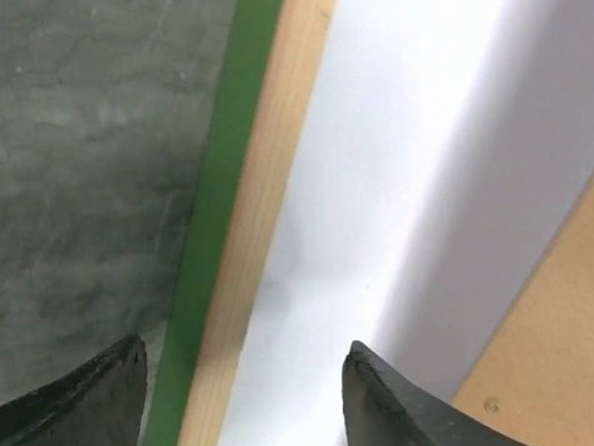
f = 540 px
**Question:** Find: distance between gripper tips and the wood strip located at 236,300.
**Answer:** Approximately 0.5 inches

